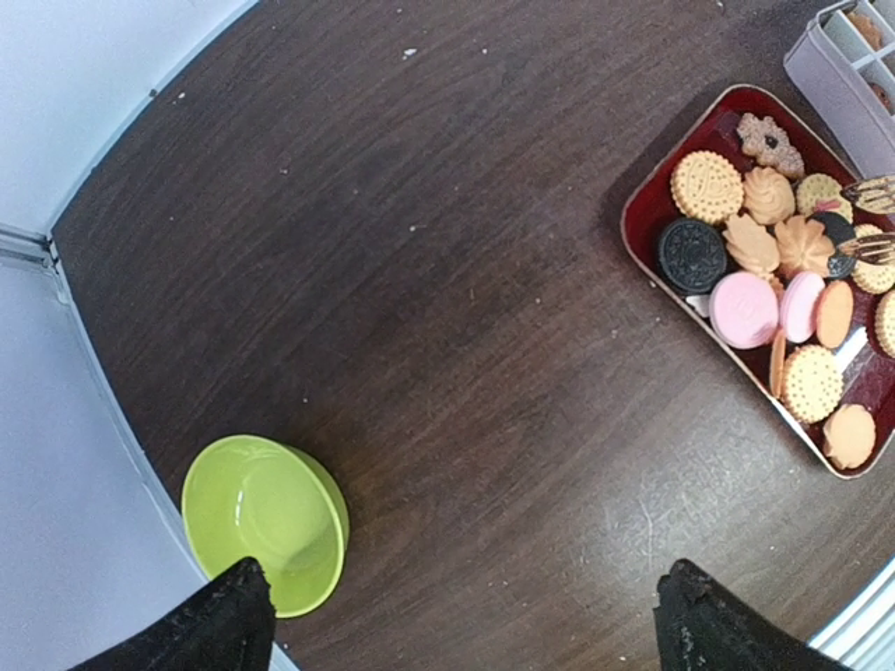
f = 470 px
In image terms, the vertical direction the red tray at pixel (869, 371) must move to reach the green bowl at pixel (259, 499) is down.
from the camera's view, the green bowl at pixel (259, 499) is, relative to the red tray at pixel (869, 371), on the left.
